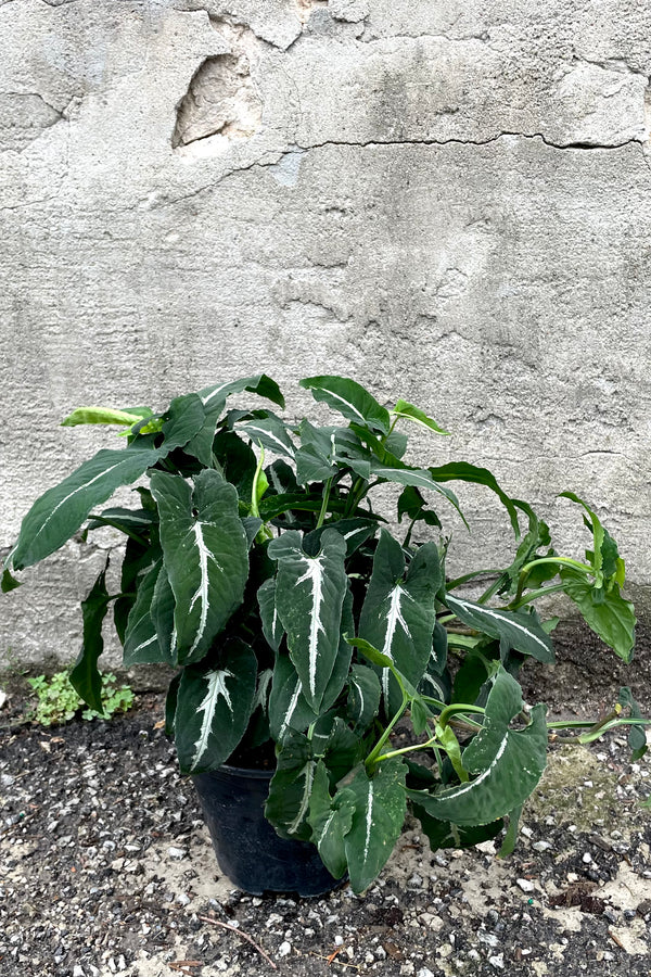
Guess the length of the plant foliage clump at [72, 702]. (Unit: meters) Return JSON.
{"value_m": 0.15}
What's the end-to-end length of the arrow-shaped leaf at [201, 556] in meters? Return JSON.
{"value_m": 0.18}
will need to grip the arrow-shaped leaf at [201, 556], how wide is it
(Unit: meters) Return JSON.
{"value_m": 0.09}
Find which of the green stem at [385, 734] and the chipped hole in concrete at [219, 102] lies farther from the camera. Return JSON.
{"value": "chipped hole in concrete"}
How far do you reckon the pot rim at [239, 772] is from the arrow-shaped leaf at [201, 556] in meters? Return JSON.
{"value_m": 0.29}
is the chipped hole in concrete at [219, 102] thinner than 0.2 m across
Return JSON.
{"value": true}
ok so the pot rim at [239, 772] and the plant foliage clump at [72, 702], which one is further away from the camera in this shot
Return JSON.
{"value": "plant foliage clump"}
